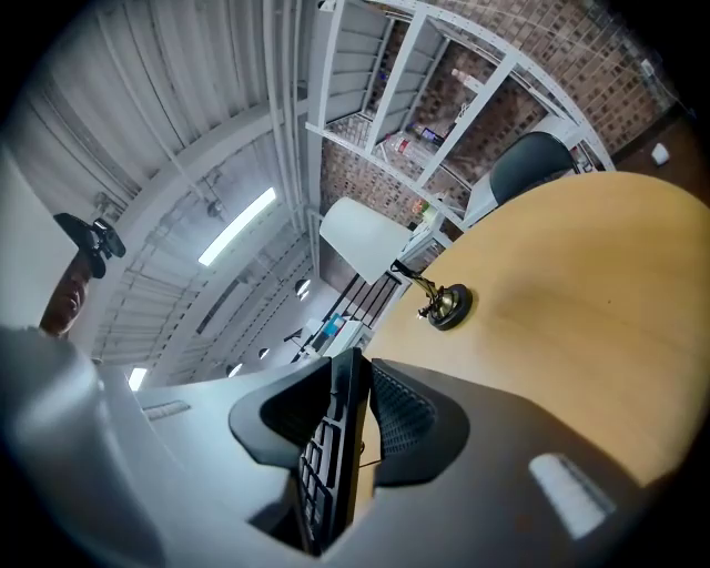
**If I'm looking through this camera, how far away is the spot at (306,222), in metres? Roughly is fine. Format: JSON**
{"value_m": 3.69}

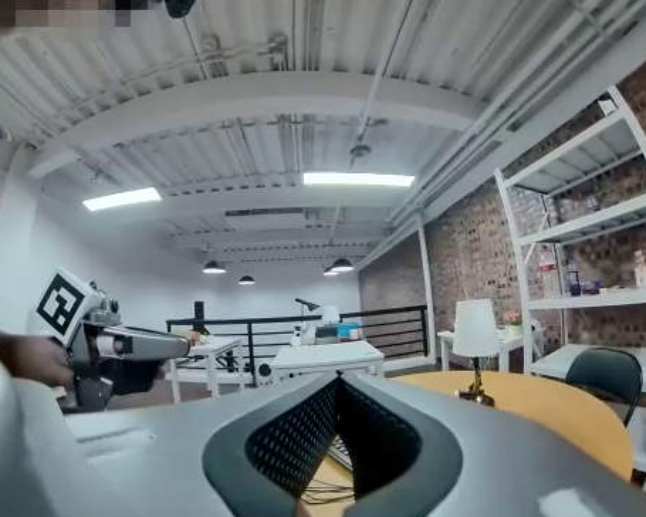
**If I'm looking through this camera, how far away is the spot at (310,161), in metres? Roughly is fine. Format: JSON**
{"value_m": 2.79}

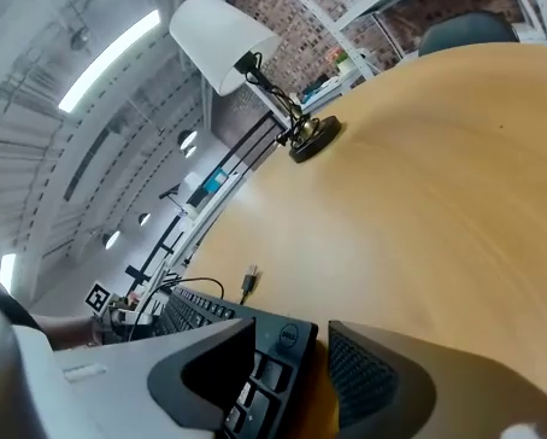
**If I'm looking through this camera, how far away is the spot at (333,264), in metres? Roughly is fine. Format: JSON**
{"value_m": 0.14}

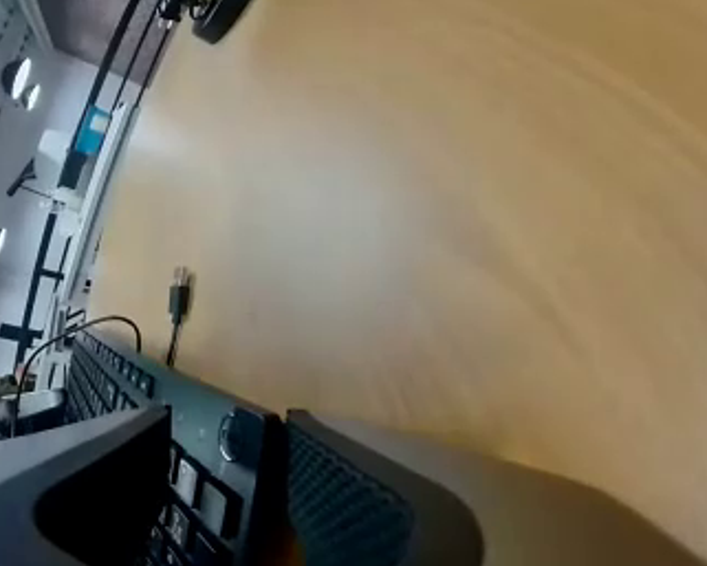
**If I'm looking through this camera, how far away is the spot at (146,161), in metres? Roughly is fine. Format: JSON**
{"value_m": 0.42}

